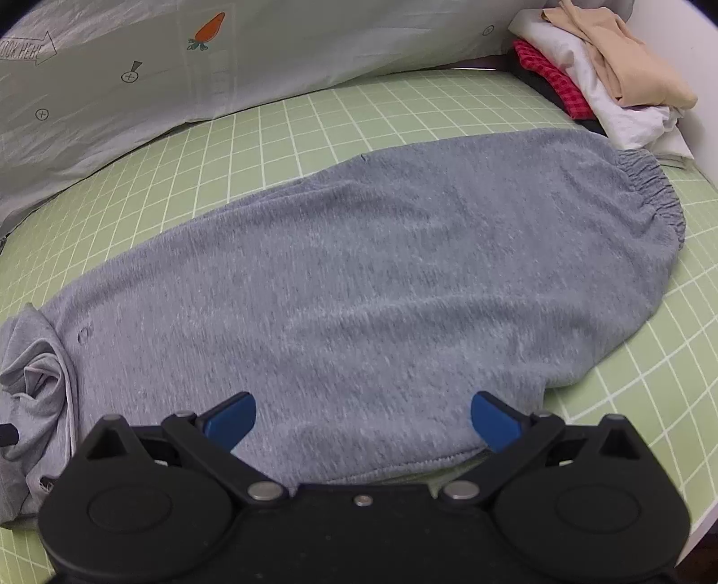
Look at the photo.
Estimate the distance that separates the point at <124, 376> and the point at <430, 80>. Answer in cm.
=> 55.1 cm
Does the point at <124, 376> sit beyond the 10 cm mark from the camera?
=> yes
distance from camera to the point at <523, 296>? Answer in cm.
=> 19.3 cm
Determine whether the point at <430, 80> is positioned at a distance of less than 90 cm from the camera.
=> yes
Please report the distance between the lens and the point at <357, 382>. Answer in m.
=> 0.178 m
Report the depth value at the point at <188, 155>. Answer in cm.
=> 36.0 cm
